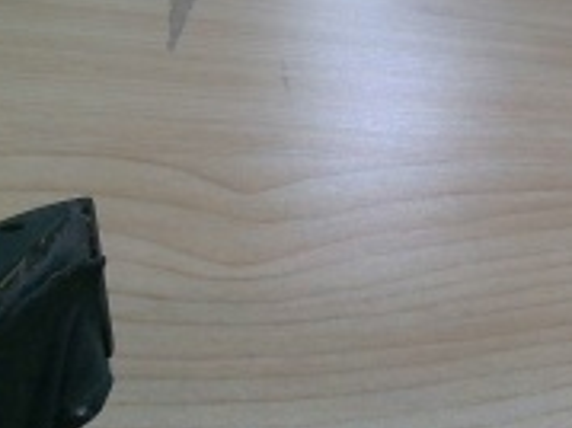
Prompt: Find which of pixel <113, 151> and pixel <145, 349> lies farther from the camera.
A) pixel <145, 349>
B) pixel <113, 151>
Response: B)

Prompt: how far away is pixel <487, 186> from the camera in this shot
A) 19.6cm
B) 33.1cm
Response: A)

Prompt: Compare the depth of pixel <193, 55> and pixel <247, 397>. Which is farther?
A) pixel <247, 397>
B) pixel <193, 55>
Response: B)

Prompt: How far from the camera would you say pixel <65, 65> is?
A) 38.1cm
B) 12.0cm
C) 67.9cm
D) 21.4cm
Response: D)

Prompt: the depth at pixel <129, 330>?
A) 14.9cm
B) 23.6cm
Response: A)

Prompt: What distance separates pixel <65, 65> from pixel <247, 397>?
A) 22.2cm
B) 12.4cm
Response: B)

